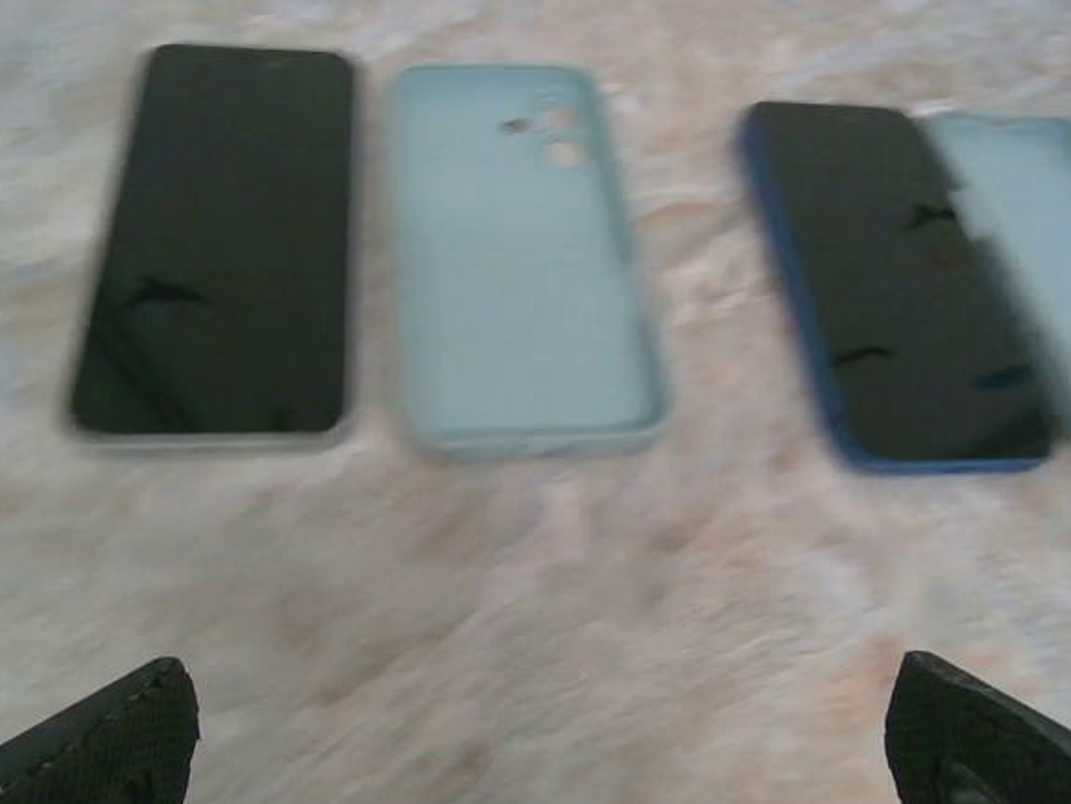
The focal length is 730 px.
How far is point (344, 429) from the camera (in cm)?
18.4
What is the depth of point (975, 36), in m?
0.322
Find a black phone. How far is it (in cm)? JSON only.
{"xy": [220, 241], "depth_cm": 20.1}
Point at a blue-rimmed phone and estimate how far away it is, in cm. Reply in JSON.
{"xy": [894, 287], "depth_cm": 22.9}
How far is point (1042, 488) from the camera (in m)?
0.209
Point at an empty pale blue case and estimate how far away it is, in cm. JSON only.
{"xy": [517, 259], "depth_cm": 21.8}
